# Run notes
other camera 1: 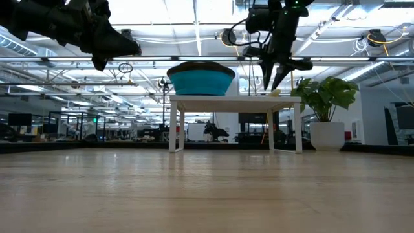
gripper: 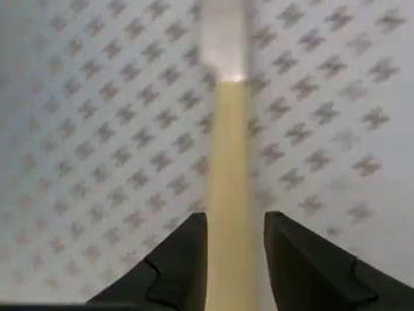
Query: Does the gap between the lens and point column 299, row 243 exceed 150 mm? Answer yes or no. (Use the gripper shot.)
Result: no
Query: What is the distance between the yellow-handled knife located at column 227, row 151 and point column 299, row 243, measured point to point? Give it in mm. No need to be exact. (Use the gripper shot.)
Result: 59
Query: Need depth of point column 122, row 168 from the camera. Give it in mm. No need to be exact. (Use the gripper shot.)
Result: 146
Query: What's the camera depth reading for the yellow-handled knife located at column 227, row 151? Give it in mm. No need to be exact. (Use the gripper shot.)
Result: 135
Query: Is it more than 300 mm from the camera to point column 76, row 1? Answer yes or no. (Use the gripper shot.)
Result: no
